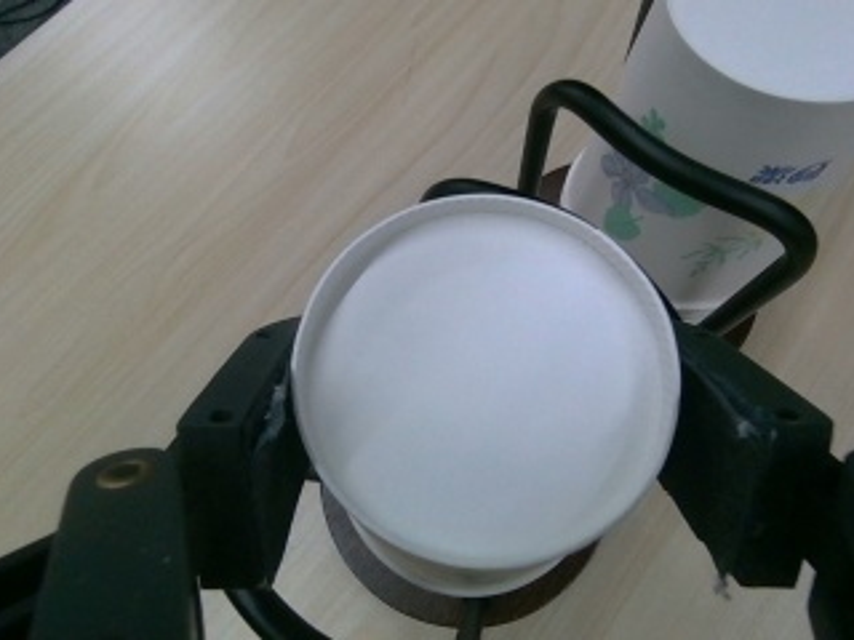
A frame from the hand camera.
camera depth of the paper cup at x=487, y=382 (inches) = 3.3
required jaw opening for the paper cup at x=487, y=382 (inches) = 2.1
